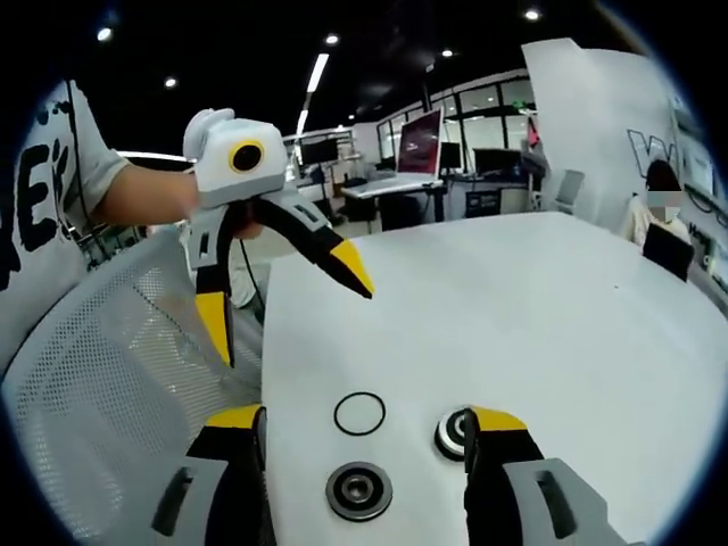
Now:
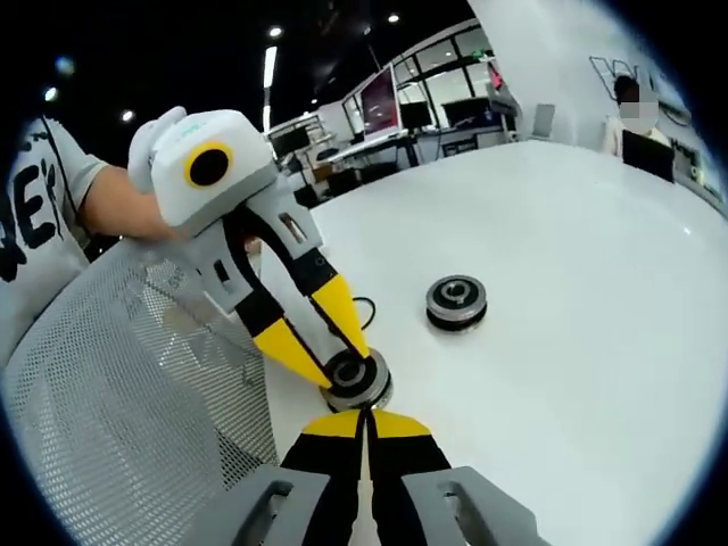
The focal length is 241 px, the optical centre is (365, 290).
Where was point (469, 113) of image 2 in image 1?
[498, 165]
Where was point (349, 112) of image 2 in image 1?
[382, 135]
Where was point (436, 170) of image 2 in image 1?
[462, 233]
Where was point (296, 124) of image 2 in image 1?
[328, 135]
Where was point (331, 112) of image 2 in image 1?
[365, 131]
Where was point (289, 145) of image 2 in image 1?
[317, 155]
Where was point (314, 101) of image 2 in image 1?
[351, 117]
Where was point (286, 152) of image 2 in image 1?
[312, 162]
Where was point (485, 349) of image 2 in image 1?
hidden
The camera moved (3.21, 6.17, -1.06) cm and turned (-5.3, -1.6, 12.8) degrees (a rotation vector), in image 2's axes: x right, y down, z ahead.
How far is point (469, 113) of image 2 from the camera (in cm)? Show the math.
In image 1: (498, 165)
Lens distortion: too large to triangulate
Depth by eye: about 224.9 cm
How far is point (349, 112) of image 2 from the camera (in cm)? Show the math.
In image 1: (382, 135)
Lens distortion: too large to triangulate
Depth by eye: about 416.2 cm
